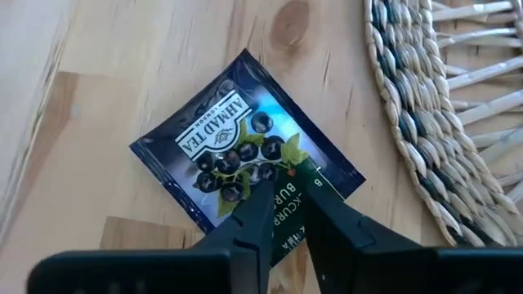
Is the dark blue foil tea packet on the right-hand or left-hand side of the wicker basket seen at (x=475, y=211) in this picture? left
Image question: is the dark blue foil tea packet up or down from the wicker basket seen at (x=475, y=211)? up
